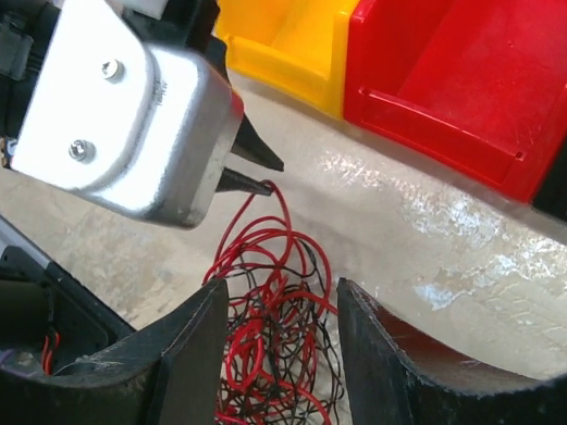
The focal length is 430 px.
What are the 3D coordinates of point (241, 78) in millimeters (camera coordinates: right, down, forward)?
(-36, -112, 367)

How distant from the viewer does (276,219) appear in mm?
317

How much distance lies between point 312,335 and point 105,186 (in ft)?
0.678

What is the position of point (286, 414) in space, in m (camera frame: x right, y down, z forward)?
(0.002, 0.137, 0.281)

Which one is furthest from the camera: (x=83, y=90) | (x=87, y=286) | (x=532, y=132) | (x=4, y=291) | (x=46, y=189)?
(x=46, y=189)

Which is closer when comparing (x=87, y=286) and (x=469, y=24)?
(x=469, y=24)

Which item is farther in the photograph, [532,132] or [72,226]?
[72,226]

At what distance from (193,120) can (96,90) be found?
0.023 meters

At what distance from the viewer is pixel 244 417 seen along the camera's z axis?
0.950ft

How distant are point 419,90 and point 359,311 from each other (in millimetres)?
219

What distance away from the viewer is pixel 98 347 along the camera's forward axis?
36.8 centimetres

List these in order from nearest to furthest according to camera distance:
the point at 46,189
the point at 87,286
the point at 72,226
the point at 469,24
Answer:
the point at 469,24 → the point at 87,286 → the point at 72,226 → the point at 46,189

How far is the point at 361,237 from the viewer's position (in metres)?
0.285

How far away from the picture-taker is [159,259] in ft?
1.207

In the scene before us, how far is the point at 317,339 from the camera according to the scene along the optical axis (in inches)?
10.99

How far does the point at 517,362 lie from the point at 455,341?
33mm

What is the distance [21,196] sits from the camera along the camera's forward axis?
1.605ft

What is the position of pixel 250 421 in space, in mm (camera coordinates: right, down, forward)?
(-23, 145, 289)

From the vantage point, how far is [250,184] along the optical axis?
239 mm

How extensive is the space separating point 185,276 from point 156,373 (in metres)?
0.288

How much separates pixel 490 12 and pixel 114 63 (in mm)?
264

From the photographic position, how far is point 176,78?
0.317 feet
